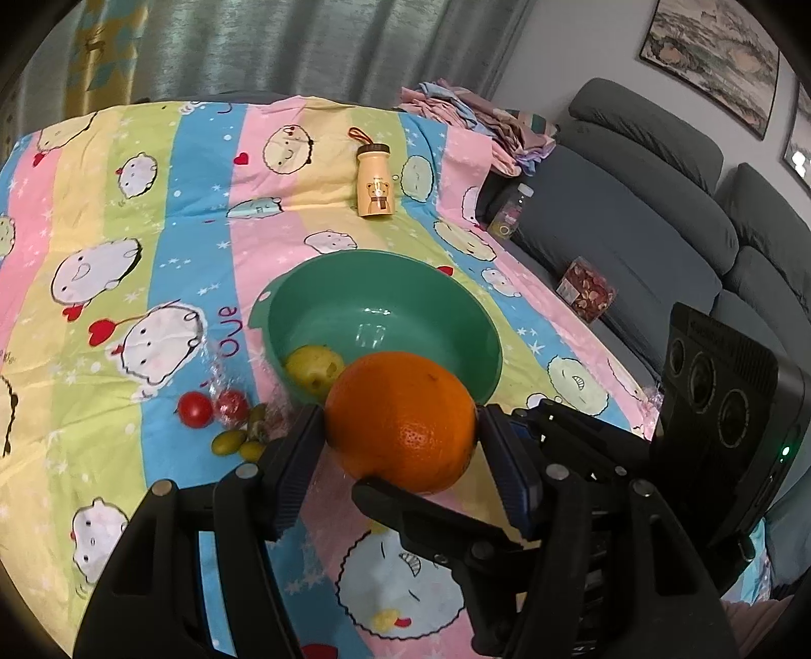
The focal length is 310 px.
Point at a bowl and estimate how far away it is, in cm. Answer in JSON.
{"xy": [284, 309], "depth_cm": 26.4}
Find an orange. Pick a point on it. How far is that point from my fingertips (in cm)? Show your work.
Where the fingertips would meet: at (406, 412), depth ≈ 13.1 cm
Orange: at (401, 416), depth ≈ 10.1 cm
Ahead = object depth − fingertip depth = 10.1 − 13.1 = -3.0 cm
Right of the fingertips ≈ -0.2 cm
Down from the fingertips ≈ -0.6 cm
Total distance = √(ahead² + right² + down²) = √((-3.0)² + (-0.2)² + (-0.6)²) = 3.1 cm
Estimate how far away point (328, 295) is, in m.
0.318
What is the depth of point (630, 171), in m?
0.647
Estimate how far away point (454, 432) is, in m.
0.106
